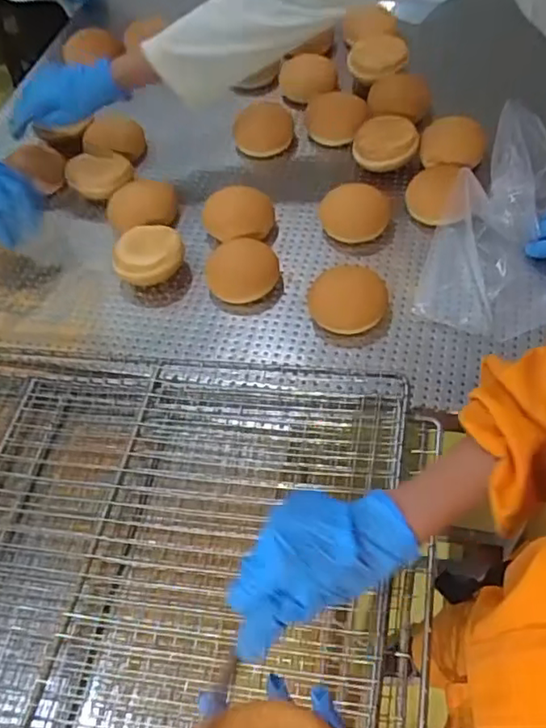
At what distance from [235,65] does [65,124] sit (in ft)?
0.940

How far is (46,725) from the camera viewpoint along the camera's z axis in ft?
1.679

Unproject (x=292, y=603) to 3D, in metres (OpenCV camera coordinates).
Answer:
(0.013, 0.153, 0.369)

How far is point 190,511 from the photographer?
0.618m

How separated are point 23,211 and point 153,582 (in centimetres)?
54.6

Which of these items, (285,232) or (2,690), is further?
(285,232)

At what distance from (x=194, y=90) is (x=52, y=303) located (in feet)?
1.262

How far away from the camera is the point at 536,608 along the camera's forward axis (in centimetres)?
25.0

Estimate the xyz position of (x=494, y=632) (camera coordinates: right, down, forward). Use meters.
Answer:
(0.107, 0.130, 0.268)

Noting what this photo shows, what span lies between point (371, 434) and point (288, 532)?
26.0 centimetres

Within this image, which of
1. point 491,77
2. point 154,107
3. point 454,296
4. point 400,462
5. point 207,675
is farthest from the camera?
point 491,77

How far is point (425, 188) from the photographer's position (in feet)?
2.765

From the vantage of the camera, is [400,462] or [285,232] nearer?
[400,462]

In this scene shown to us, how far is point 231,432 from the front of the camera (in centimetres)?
66.9

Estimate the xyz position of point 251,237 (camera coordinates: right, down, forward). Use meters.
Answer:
(-0.026, -0.168, 0.848)

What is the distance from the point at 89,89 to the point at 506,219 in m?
0.630

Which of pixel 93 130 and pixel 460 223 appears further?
pixel 93 130

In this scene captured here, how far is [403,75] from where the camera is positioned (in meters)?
1.038

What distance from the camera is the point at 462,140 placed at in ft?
2.998

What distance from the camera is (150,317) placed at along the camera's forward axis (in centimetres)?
82.3

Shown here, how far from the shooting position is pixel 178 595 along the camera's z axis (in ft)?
1.862

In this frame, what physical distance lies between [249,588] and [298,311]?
46.4 cm

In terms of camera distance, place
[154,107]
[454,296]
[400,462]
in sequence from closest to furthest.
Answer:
[400,462], [454,296], [154,107]
